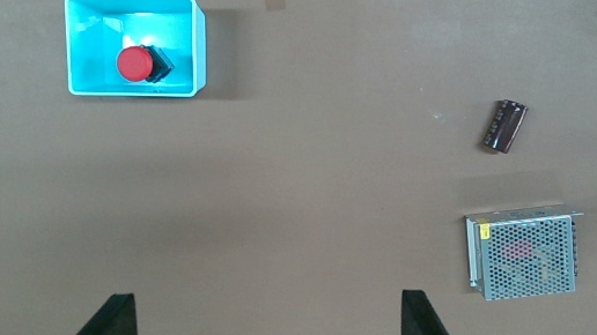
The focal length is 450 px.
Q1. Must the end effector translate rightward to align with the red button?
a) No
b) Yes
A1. a

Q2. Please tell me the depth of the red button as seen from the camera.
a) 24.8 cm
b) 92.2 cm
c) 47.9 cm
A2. c

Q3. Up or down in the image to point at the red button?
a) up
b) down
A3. a

